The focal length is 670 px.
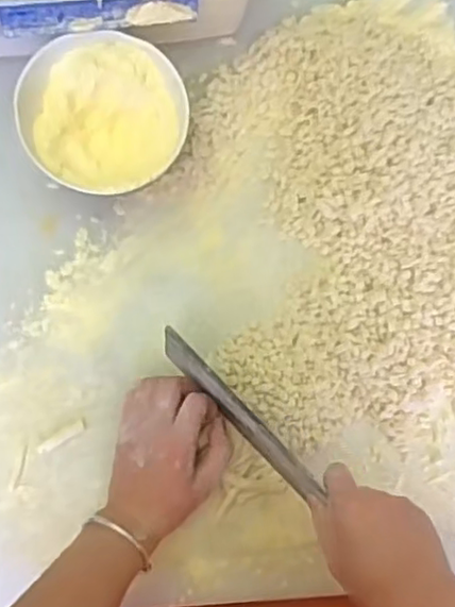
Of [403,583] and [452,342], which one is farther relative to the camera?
[452,342]

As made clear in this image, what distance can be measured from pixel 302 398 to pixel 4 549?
299mm

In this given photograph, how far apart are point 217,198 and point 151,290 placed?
111 mm

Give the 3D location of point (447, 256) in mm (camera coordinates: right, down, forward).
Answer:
(213, -44, 649)

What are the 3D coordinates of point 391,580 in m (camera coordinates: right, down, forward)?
(0.112, 0.190, 0.442)

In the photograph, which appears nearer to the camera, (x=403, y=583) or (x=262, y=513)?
(x=403, y=583)

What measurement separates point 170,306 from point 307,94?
246 millimetres

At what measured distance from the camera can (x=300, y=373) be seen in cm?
61.7

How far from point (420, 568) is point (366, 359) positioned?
22.3 cm

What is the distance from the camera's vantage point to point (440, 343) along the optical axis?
639 mm

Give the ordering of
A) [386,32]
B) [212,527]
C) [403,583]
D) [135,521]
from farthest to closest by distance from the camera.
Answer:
[386,32], [212,527], [135,521], [403,583]

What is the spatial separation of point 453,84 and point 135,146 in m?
0.323

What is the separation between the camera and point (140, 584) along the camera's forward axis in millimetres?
577

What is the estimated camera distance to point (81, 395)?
24.02 inches

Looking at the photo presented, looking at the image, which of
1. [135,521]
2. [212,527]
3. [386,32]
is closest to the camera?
[135,521]

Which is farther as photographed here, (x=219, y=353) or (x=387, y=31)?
(x=387, y=31)

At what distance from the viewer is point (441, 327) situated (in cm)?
63.7

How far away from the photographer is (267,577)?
23.83 inches

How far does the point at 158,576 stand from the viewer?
586 millimetres

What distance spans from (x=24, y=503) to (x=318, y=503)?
0.864 ft

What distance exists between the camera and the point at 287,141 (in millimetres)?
668

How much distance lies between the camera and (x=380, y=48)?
67.0cm

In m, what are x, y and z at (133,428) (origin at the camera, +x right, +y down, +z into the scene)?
(-0.079, 0.108, 0.564)
